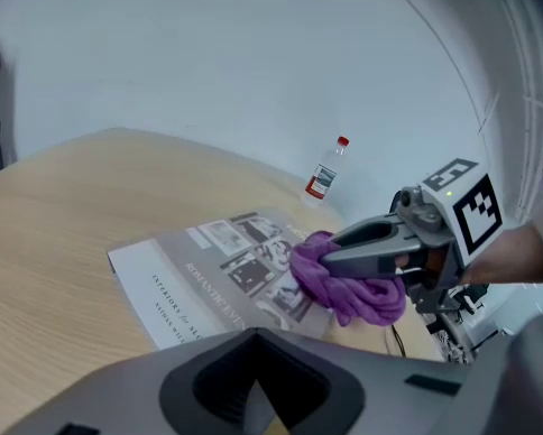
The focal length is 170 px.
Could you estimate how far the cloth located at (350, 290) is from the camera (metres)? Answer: Close to 0.160 m.
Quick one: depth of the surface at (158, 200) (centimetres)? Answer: 24.9 cm, roughly.
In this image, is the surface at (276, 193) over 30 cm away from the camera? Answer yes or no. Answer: yes
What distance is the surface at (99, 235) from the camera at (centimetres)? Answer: 13.8 cm.
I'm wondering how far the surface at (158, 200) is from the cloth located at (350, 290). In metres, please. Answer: They're about 0.305 m apart.
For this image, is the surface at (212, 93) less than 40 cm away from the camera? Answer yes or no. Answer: no
